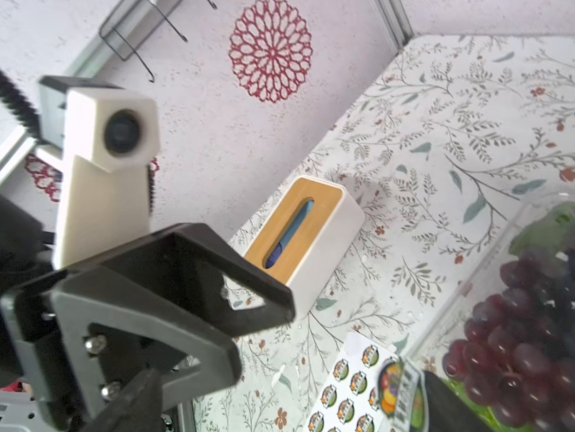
Quick sanity check: is the sticker located at x=316, y=421 closer than 100 millimetres to the end effector tips? Yes or no?
Answer:
no
